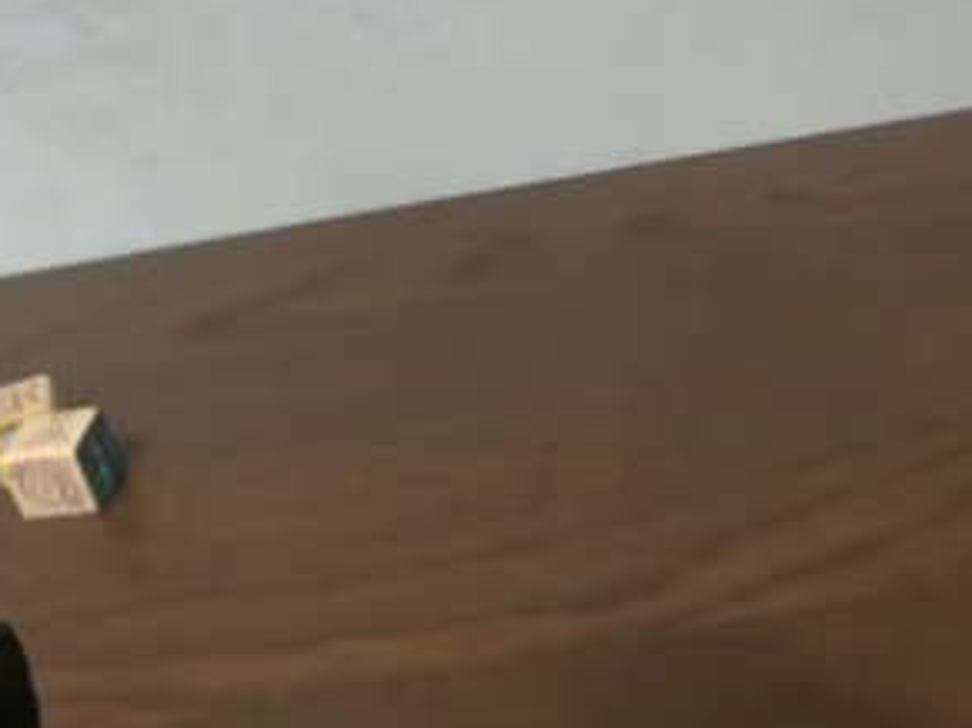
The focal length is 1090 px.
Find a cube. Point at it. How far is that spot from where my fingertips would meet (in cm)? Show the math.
Where the fingertips would meet: at (545, 714), depth ≈ 9.5 cm
Cube: at (65, 465), depth ≈ 38.8 cm
Ahead = object depth − fingertip depth = 38.8 − 9.5 = 29.3 cm
Right of the fingertips ≈ -17.3 cm
Down from the fingertips ≈ 1.9 cm
Total distance = √(ahead² + right² + down²) = √(29.3² + (-17.3)² + 1.9²) = 34.1 cm
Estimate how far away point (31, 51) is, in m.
0.549
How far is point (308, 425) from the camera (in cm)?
44.0
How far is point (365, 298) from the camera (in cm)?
52.7
